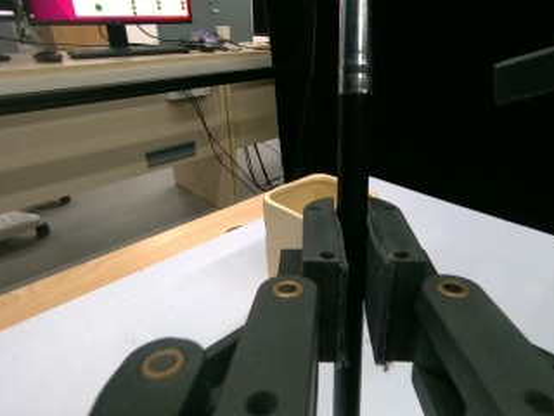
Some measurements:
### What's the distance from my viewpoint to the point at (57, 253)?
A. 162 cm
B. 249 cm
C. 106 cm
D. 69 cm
A.

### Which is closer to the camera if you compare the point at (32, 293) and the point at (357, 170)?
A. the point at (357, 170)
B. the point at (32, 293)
A.

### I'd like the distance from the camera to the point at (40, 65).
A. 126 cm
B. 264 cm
A.

